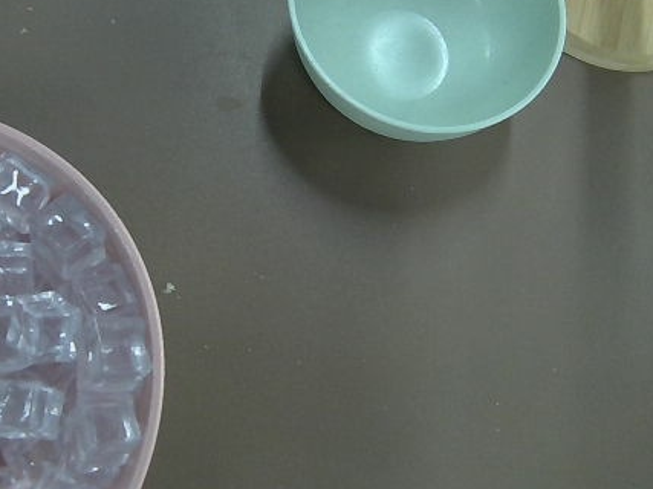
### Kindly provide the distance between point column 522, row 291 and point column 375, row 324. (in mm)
79 mm.

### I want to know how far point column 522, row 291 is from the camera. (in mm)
369 mm.

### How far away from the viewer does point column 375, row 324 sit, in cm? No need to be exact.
35 cm.

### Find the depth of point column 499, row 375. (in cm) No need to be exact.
36 cm.

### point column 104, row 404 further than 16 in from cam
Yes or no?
No.

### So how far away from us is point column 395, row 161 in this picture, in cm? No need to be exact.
37 cm.

